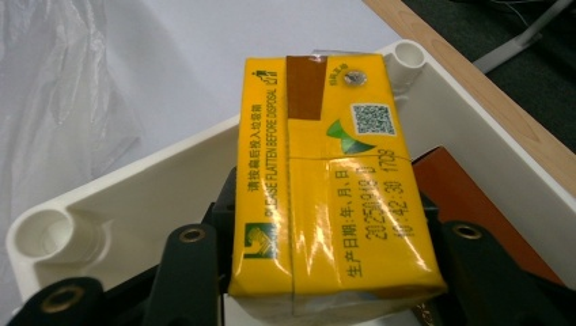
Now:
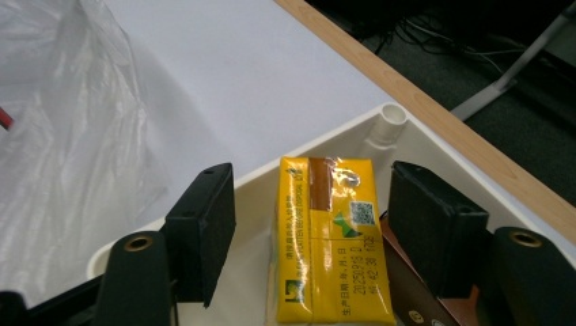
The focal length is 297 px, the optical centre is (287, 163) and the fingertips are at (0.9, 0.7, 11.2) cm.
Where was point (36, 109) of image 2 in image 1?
out of view
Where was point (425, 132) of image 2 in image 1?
[446, 79]
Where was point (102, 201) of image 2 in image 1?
[41, 152]
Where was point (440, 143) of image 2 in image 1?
[463, 93]
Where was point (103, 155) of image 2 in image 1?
[41, 95]
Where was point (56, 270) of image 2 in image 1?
out of view
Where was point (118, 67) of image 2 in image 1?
out of view
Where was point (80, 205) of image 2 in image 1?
[9, 156]
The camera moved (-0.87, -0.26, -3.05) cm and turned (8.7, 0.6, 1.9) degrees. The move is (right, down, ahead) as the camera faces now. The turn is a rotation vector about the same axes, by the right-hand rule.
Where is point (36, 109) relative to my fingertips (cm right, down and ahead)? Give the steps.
Match in image 1: out of view, so can't triangulate
Depth by eye ≈ 12.2 cm
Right of the camera ≈ -10.5 cm
Down from the camera ≈ -2.2 cm
From the fingertips = (right, down, depth) - fingertips = (-10.5, -2.2, 12.2) - (0.9, 0.7, 11.2) = (-11.4, -2.9, 1.0) cm
If I closed now, would that point be between the fingertips? no
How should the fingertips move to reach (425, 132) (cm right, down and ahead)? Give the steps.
Match in image 1: (446, 79)
Lens distortion: small
Without the rotation = (446, 79) rotated by (-8.7, -0.6, -1.9) degrees = (435, 121)
Shift in y = 121 - 132 = -11 px
Pixels from centre = 121 - 163 = -42 px
Depth = (focal length × move down - pixels from centre × move ahead) / shift = (297 × (-0.26) - (-42) × (-3.05)) / (-11) = (-77.22 - 128.1) / (-11) = -205.32 / (-11) = 18.7 cm
Right of the camera = (x - centre x) × depth / focal length = (425 - 287) × 18.7 / 297 = 8.7 cm
Down from the camera = (y - centre y) × depth / focal length = (132 - 163) × 18.7 / 297 = -2.0 cm
From the fingertips = (right, down, depth) - fingertips = (8.7, -2.0, 18.7) - (0.9, 0.7, 11.2) = (7.8, -2.7, 7.5) cm
If I closed now, would that point be between the fingertips? no
